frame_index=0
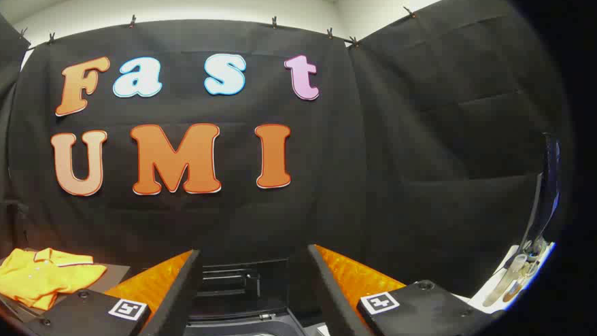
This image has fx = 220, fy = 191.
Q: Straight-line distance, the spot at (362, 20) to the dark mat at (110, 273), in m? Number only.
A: 2.250
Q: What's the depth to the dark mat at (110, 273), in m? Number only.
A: 0.304
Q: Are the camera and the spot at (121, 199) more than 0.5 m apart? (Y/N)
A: Y.
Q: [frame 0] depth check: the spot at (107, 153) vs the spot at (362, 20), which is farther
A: spot at (362, 20)
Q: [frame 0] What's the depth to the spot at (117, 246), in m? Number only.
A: 0.649
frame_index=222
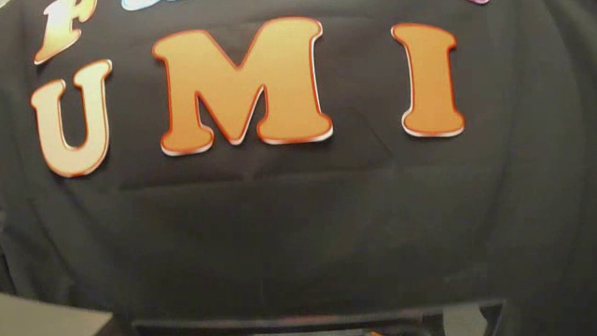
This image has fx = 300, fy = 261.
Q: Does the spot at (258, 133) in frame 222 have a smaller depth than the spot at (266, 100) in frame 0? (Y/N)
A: Y.
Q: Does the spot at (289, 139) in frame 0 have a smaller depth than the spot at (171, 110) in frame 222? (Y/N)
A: N.
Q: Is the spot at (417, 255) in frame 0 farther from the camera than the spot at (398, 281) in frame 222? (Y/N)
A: Y.
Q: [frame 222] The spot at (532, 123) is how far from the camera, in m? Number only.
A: 0.626
